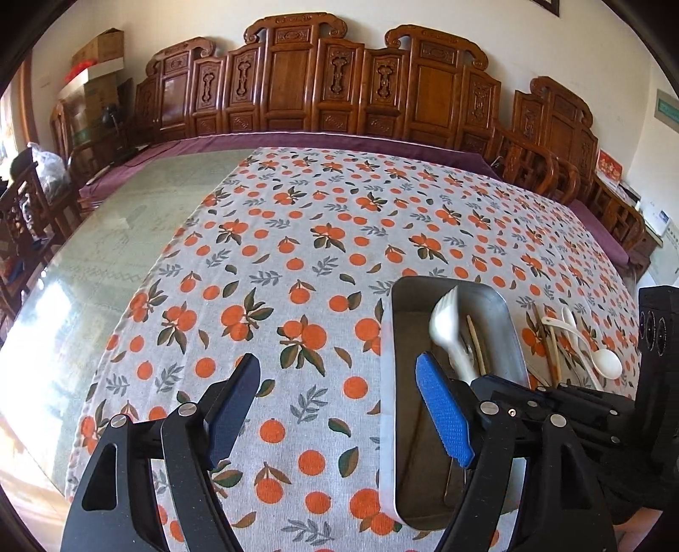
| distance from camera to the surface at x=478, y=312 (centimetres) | 25.4 |
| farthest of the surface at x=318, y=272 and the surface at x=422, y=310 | surface at x=318, y=272 |
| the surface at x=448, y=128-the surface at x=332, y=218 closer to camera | surface at x=332, y=218 |
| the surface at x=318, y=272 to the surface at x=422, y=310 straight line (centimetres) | 12.5 |
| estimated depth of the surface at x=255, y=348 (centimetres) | 23.4 |
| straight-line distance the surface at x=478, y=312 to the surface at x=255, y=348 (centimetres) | 23.4 |
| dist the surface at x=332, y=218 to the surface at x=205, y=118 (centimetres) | 128.3 |
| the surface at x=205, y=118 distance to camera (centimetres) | 105.8 |
